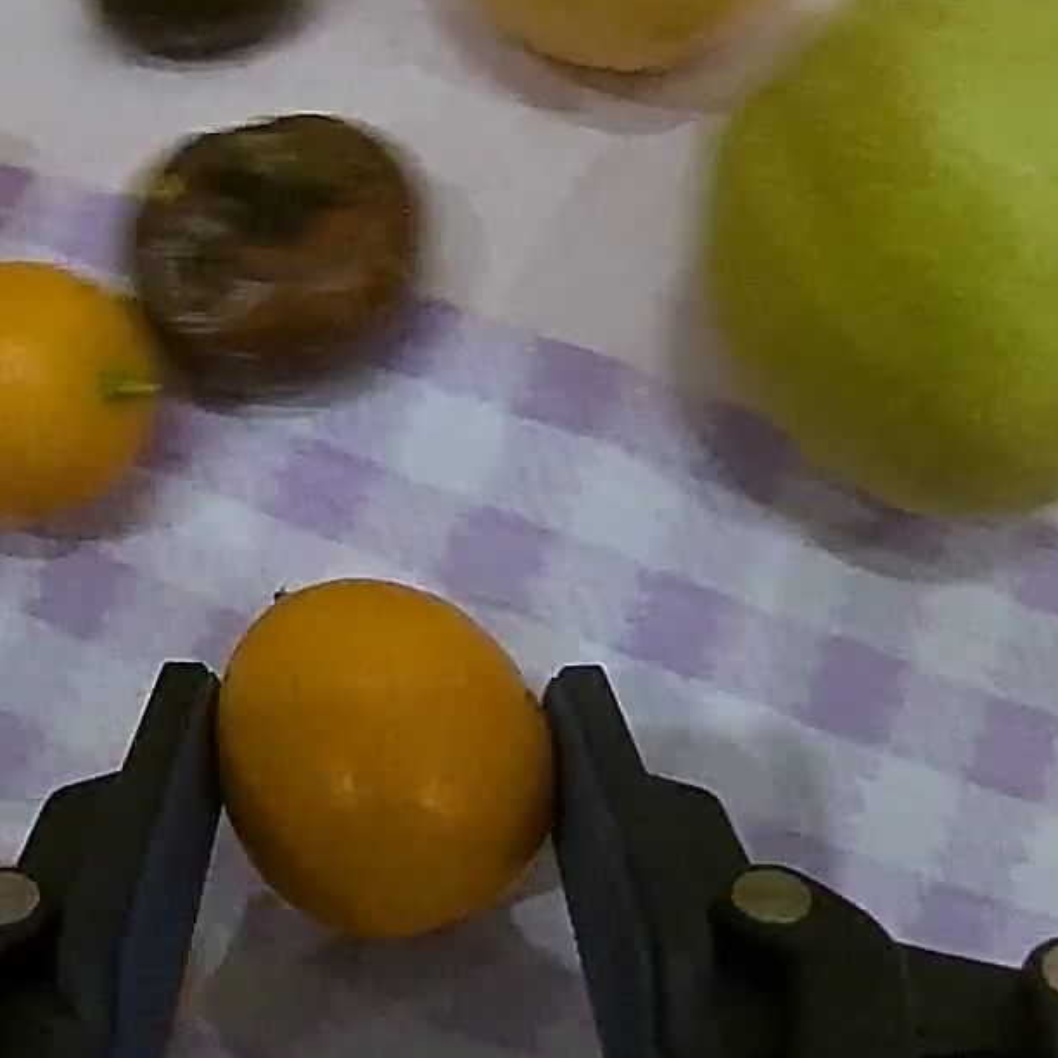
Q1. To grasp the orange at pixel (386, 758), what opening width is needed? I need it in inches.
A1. 1.3

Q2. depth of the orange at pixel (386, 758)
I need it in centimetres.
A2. 9.7

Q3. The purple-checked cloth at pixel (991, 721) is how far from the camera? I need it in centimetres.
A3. 12.0

